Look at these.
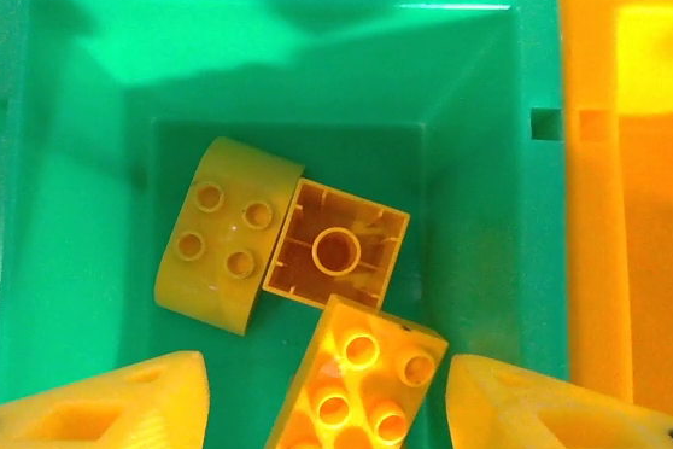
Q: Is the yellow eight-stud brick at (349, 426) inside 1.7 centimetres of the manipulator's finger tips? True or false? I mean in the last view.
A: False.
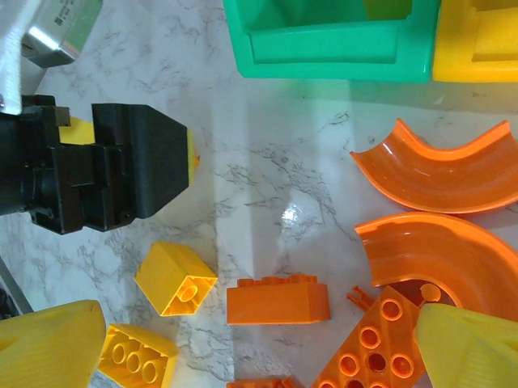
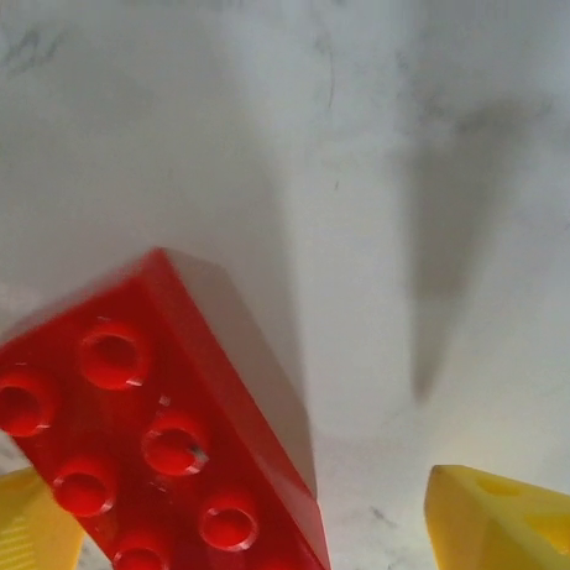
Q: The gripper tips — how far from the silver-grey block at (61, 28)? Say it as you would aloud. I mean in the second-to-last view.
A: Seventeen centimetres.
